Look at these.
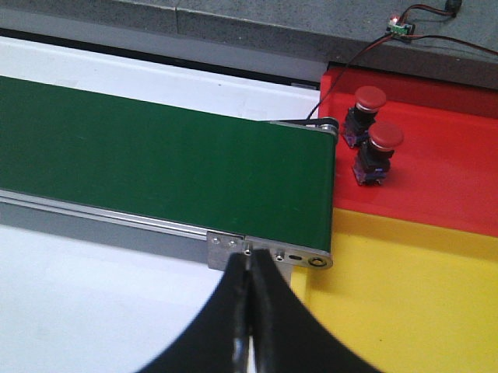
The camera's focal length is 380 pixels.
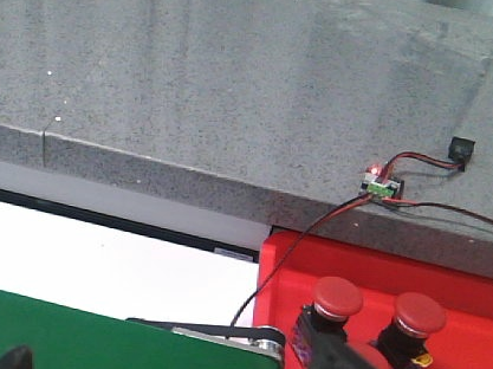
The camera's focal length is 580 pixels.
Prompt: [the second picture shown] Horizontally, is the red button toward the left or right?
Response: right

